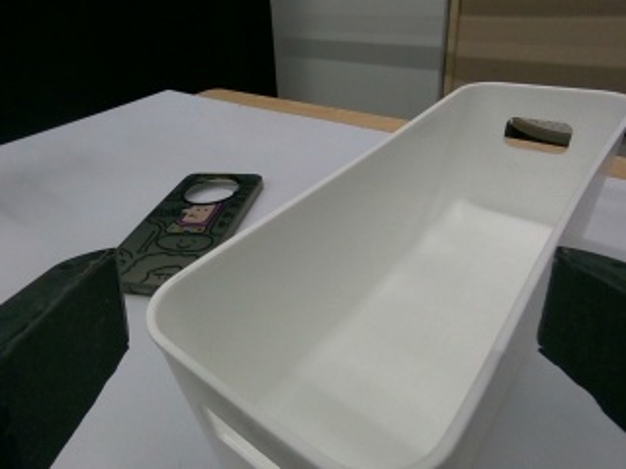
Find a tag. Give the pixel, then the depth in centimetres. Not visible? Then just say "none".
none

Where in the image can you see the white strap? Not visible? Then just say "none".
none

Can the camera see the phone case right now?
Yes

